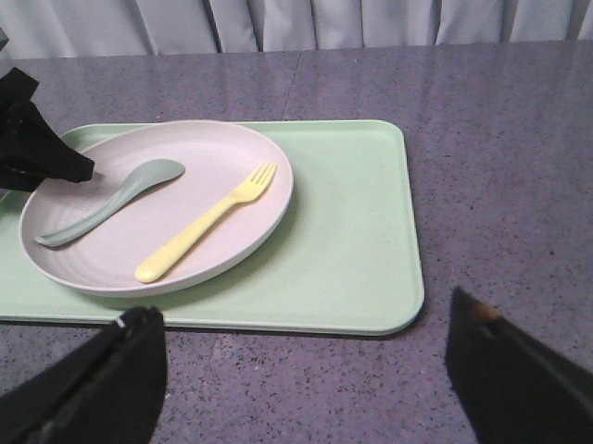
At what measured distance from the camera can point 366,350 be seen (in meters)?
0.293

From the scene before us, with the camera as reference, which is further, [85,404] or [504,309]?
[504,309]

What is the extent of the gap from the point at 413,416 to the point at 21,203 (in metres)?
0.392

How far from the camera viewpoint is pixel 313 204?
40.3cm

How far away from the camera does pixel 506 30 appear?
25.49 inches

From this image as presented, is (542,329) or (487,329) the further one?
(542,329)

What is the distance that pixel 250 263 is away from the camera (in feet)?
1.165

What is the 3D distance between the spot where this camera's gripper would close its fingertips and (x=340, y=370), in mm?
182

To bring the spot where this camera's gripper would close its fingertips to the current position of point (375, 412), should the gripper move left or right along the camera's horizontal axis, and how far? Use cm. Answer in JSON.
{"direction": "right", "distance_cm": 4.4}

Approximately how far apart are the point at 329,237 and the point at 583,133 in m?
0.289

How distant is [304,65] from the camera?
2.105 feet

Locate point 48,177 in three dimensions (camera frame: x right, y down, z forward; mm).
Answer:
(-215, -30, 404)

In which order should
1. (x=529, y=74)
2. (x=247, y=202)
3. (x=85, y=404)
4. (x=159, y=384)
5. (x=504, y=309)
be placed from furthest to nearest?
(x=529, y=74) → (x=247, y=202) → (x=504, y=309) → (x=159, y=384) → (x=85, y=404)

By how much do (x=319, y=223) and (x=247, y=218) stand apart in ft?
0.202

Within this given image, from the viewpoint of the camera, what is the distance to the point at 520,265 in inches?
13.19

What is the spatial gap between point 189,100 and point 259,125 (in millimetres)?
134

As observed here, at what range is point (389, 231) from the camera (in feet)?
1.211

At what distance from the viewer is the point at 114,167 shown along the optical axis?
1.485ft

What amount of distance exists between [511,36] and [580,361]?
52.0cm

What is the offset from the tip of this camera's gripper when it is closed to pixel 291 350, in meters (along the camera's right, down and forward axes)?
(-0.004, 0.058, 0.180)

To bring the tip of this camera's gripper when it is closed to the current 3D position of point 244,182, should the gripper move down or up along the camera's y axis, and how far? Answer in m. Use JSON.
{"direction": "up", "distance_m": 0.059}

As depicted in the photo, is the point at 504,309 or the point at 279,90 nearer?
the point at 504,309

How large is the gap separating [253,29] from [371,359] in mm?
558

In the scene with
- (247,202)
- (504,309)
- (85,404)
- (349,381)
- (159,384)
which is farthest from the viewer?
(247,202)

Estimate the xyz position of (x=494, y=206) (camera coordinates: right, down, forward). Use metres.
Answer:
(0.169, -0.004, 0.386)

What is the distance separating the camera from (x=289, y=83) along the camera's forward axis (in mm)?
602

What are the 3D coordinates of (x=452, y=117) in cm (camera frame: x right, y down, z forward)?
(17.4, -10.2, 50.0)
